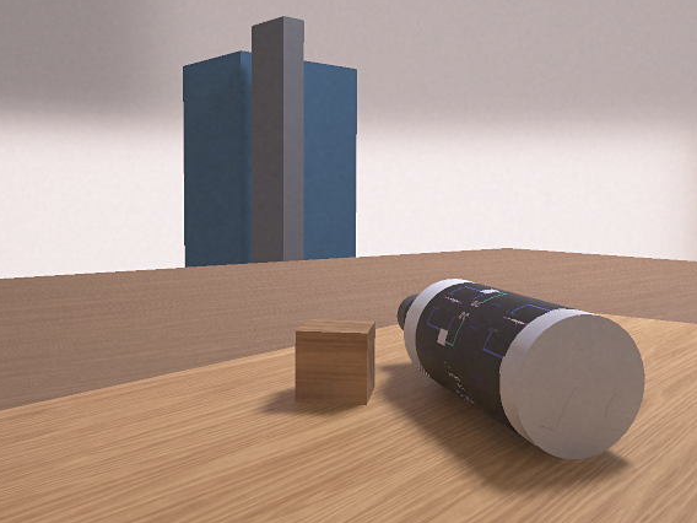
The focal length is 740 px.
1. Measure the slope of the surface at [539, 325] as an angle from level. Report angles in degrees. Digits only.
33
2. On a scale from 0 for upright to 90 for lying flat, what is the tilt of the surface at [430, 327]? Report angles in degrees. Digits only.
18
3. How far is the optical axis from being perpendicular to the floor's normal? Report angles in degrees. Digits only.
5
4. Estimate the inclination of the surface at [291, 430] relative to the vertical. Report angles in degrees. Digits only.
90
